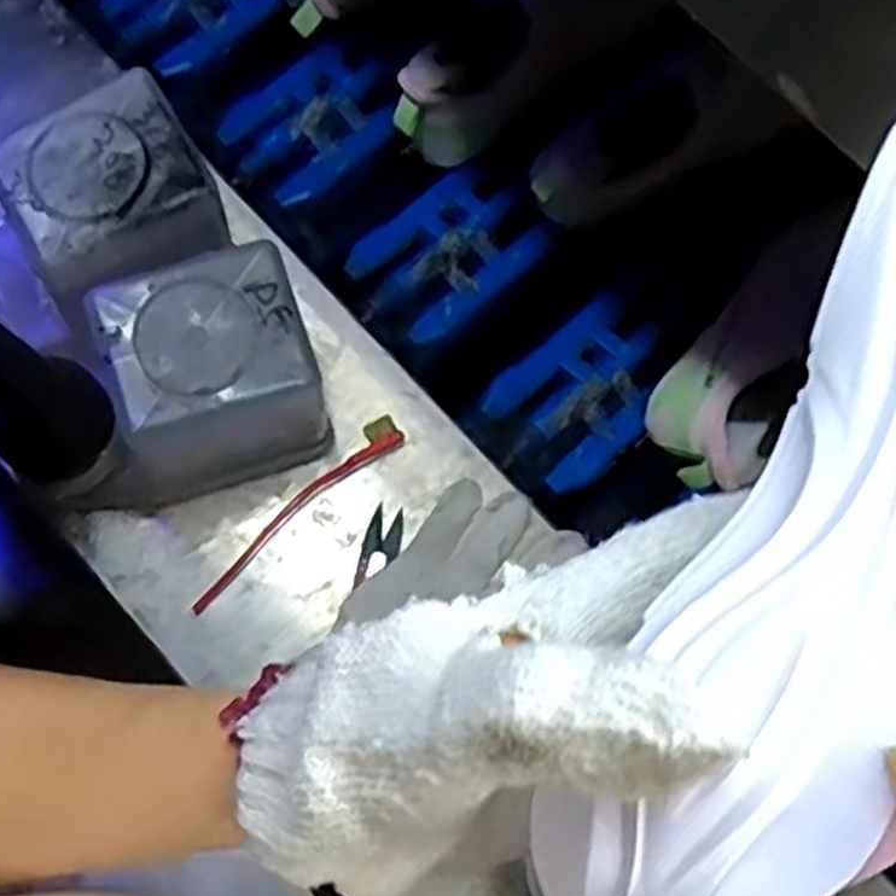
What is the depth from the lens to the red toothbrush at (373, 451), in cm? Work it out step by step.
Opposite edges: (190, 608), (402, 430)
True size across the view ≈ 17.2 cm
Size in the image = √((402 - 190)² + (608 - 430)²) = 277 px
Focal length ≈ 950 px
Depth = focal length · true size / size in the image = 950 · 17.2 / 277 = 59.0 cm
